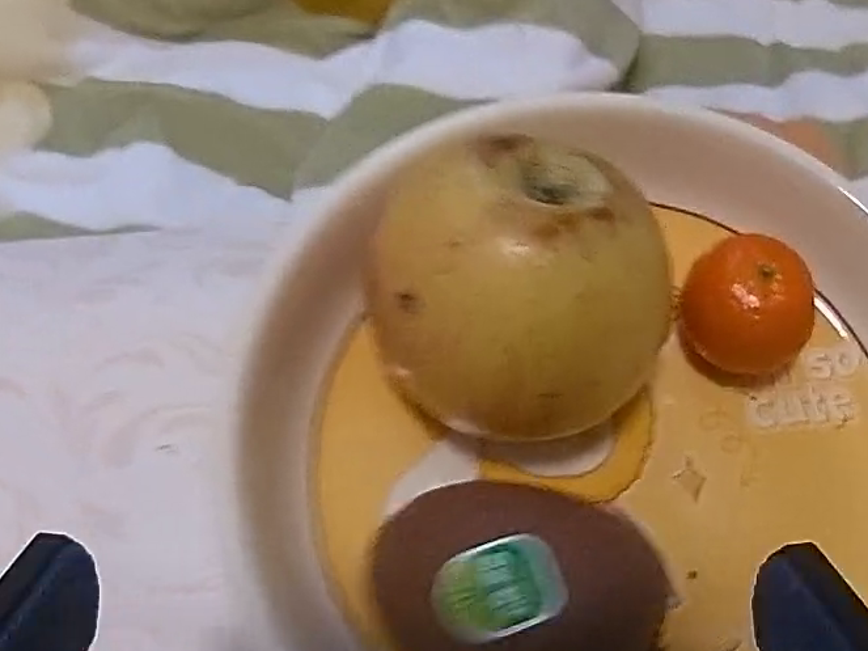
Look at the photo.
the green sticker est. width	2.5 cm
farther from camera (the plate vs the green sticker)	the plate
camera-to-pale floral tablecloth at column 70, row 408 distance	21.1 cm
